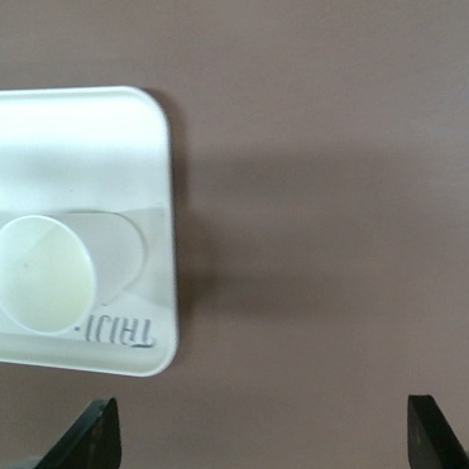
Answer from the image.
Input: How far sideways must you move the gripper to be aligned with the cup @ (60, 267), in centimeters? Round it.
Output: 14 cm to the left
Input: Up or down, going by the wrist camera, to point the end effector at the cup @ (60, 267)?
Output: Up
